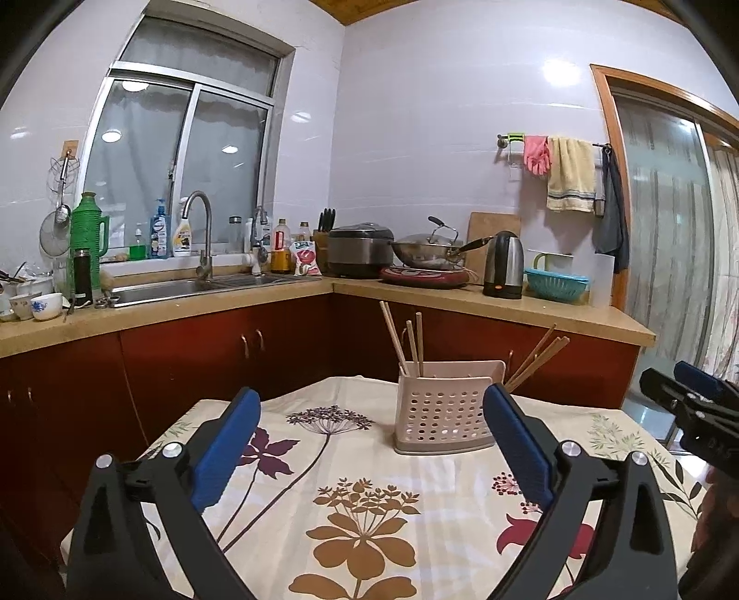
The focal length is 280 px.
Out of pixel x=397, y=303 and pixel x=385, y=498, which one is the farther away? pixel x=397, y=303
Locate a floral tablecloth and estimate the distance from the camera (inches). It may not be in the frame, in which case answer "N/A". x=360, y=499, 13 inches
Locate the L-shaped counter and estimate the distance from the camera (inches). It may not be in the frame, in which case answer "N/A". x=485, y=304, 30 inches
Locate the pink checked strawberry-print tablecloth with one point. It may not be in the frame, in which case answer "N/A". N/A
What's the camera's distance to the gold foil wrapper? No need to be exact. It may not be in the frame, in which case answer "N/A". N/A
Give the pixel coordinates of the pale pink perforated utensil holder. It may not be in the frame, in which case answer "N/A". x=442, y=411
